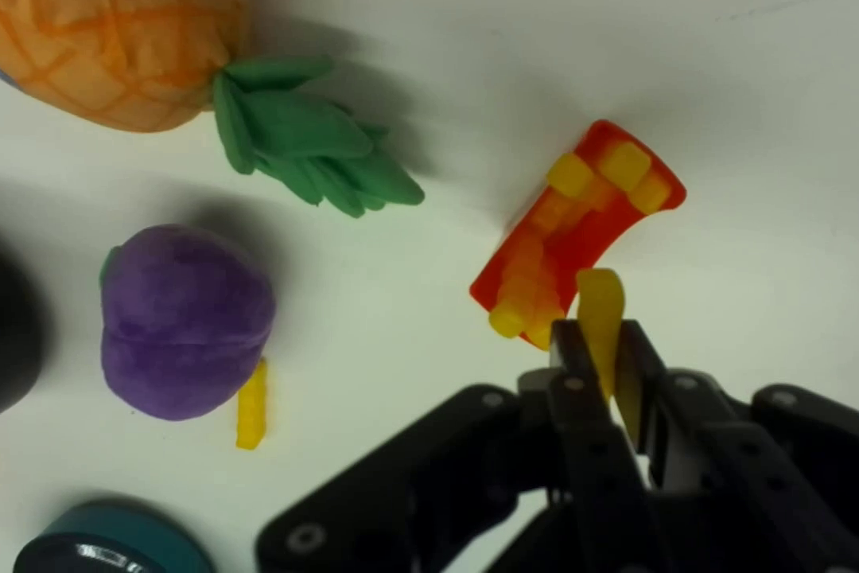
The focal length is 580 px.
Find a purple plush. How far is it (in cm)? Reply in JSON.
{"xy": [185, 318], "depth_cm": 22.6}
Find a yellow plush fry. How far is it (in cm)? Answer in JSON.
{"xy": [602, 298], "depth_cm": 16.2}
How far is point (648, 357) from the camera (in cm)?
14.3
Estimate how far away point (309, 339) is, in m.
0.288
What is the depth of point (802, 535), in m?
0.076
